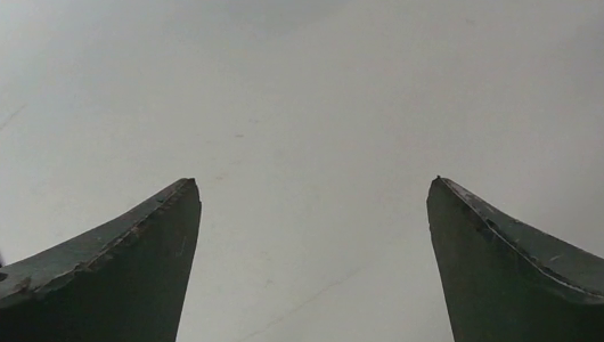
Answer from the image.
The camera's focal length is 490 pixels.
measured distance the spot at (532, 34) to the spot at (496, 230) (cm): 40.7
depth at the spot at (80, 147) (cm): 41.7
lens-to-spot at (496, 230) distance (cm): 10.1
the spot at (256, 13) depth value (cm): 42.8
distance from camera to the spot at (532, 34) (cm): 44.1
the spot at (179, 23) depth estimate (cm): 42.4
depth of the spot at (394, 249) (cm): 42.9
